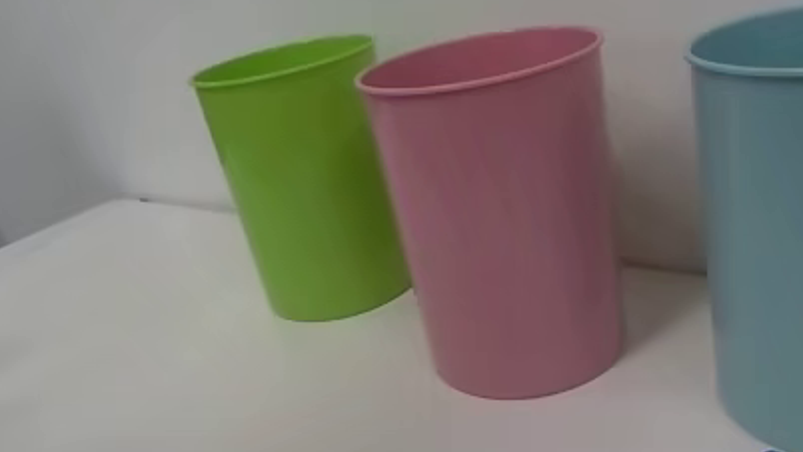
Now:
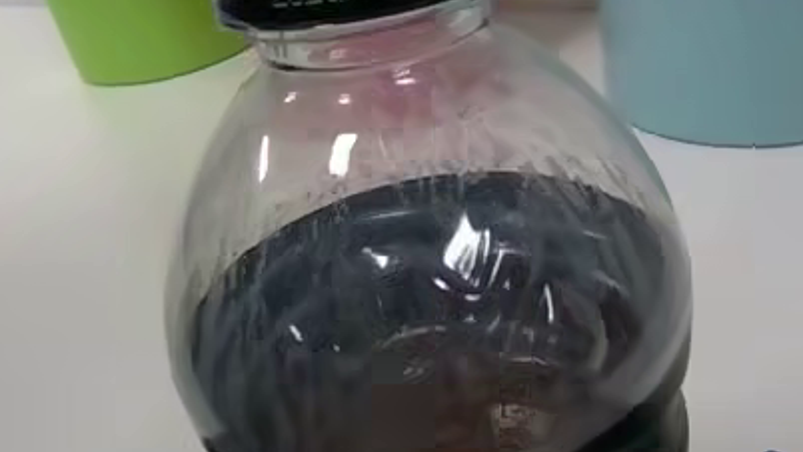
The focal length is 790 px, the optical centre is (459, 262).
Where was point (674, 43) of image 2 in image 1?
[775, 376]
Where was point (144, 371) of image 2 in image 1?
out of view
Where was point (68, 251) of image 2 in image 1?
out of view
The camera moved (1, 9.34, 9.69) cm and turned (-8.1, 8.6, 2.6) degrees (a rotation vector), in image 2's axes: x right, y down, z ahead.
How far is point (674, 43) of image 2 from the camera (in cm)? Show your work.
Same point in image 1: (775, 376)
Lens distortion: small
Without the rotation = (775, 376) rotated by (8.1, -8.6, -2.6) degrees = (644, 250)
Shift in y = 250 - 43 = 207 px
Pixels from centre = 250 - 262 = -12 px
Depth = (focal length · move down - pixels from centre · move ahead) / shift = (790 · 9.34 - (-12) · 9.69) / 207 = (7378.6 - (-116.28)) / 207 = 7494.88 / 207 = 36.2 cm
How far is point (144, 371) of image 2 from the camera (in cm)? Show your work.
Same point in image 1: out of view, so can't triangulate
Depth ≈ 30.0 cm
